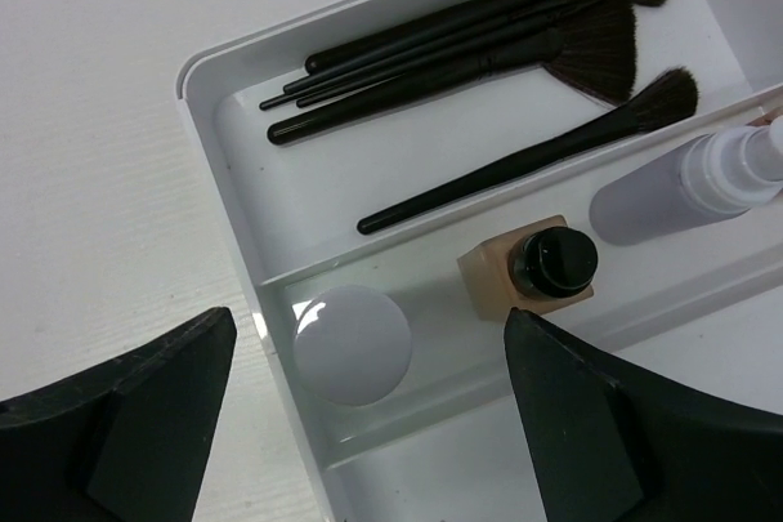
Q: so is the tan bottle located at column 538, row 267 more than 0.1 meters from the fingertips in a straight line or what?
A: nope
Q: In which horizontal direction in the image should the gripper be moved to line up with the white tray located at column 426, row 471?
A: right
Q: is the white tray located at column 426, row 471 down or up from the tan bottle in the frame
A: down
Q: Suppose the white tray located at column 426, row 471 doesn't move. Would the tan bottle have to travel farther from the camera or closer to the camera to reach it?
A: farther
